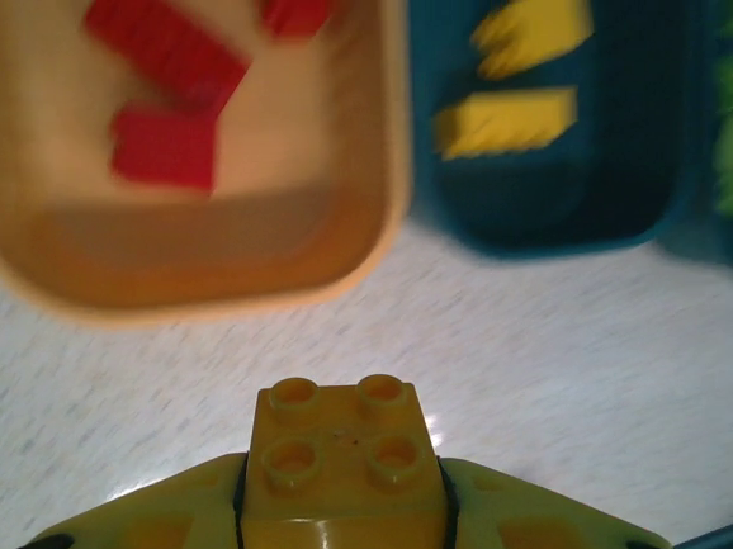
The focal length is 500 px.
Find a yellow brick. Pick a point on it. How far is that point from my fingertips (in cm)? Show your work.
Where the fingertips would meet: pixel (346, 484), depth ≈ 9.3 cm
Yellow brick: pixel (344, 520), depth ≈ 7.0 cm
Forward = object depth - fingertip depth = 7.0 - 9.3 = -2.3 cm
Right of the fingertips ≈ -0.1 cm
Down from the fingertips ≈ -0.3 cm
Total distance = √(forward² + right² + down²) = √((-2.3)² + (-0.1)² + (-0.3)²) = 2.3 cm
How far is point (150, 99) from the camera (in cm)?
22.6
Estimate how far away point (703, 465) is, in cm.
39.2
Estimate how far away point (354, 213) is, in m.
0.240
